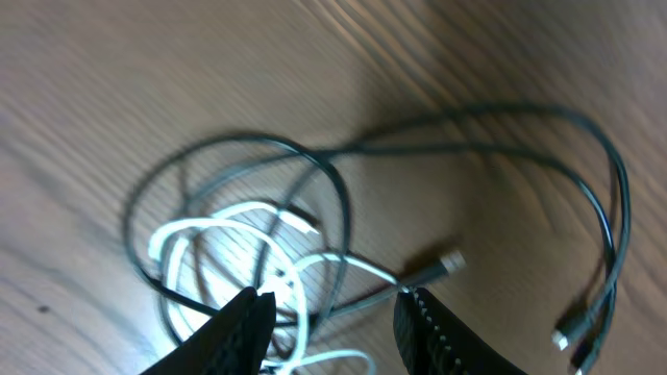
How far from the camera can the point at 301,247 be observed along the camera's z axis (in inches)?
8.86

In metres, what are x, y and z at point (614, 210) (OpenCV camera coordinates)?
(0.187, 0.016, 0.225)

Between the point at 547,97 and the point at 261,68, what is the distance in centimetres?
18.7

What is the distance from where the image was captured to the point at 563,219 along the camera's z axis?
0.738 ft

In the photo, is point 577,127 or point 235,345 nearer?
point 235,345

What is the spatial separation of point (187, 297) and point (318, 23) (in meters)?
0.200

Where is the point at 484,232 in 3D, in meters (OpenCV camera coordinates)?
(0.099, 0.030, 0.225)

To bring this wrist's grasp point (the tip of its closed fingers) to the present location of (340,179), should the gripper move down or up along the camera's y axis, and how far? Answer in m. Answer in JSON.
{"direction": "up", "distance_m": 0.039}

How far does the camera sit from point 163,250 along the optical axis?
22.4 centimetres

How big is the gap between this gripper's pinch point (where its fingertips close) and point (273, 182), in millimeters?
137

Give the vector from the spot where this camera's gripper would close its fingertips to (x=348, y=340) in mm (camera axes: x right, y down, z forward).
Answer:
(10, 70, 135)

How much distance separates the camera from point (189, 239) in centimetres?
22.3

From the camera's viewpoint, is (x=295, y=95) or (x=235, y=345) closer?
(x=235, y=345)

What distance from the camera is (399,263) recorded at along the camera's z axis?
0.742 feet

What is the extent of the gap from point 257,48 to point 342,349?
20.7 centimetres

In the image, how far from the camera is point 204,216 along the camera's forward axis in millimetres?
223

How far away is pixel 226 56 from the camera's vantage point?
215mm

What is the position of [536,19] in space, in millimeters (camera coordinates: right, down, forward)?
(129, -108, 215)

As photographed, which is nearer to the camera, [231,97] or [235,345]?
[235,345]

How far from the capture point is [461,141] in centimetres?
22.0

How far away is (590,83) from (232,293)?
0.897 feet

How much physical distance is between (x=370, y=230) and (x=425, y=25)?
13.7 centimetres

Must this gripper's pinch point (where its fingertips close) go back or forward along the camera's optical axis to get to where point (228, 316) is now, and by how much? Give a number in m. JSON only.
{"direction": "back", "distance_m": 0.025}

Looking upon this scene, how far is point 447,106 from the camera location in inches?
8.61
